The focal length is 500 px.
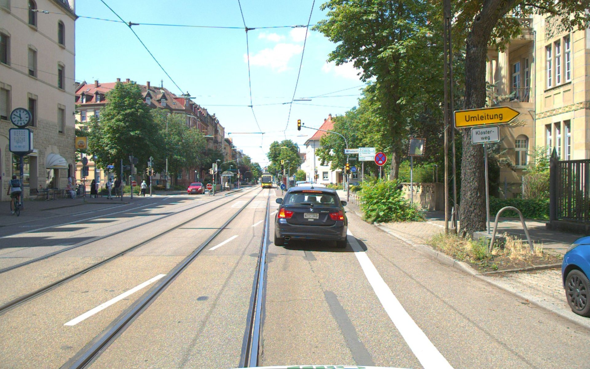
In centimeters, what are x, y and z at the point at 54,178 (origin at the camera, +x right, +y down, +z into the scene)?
(-2001, -22, 4045)

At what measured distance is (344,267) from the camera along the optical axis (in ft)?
30.3

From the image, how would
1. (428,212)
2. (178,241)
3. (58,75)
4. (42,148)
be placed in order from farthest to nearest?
(58,75)
(42,148)
(428,212)
(178,241)

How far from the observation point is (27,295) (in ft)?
22.4

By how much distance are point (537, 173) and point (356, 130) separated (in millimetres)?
35850

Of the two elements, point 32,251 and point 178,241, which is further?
point 178,241

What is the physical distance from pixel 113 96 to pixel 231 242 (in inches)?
2160

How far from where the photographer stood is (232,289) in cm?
741

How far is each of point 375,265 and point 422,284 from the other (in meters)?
1.71

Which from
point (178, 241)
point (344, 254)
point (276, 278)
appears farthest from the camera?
point (178, 241)

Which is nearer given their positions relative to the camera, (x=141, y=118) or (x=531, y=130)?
(x=531, y=130)

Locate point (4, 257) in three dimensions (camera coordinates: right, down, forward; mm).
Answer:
(-6193, 1526, 10396)

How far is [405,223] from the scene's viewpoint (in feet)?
64.6

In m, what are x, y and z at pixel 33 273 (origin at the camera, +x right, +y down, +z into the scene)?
(-4.57, 1.51, 8.52)

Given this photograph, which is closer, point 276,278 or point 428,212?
point 276,278

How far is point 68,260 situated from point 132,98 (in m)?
56.0

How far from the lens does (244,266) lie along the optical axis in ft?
30.1

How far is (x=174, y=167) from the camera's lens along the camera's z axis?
7969 cm

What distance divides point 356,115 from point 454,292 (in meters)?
54.1

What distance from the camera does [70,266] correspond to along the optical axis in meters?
9.30

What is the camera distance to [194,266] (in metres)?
9.21

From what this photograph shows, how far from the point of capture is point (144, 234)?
1500cm

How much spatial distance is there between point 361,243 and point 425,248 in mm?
1909
